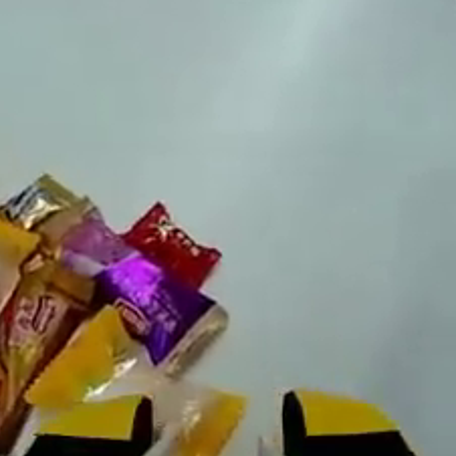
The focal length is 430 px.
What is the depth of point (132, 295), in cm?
16.9
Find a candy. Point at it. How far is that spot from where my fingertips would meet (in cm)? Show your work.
Where the fingertips would meet: pixel (205, 372), depth ~ 12.4 cm
Candy: pixel (158, 239), depth ~ 19.8 cm
Forward = object depth - fingertip depth = 19.8 - 12.4 = 7.4 cm
Right of the fingertips ~ -2.4 cm
Down from the fingertips ~ -3.6 cm
Straight-line distance = sqrt(forward**2 + right**2 + down**2) = sqrt(7.4**2 + (-2.4)**2 + (-3.6)**2) = 8.6 cm
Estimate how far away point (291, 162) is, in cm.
26.6
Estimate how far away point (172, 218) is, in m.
0.216
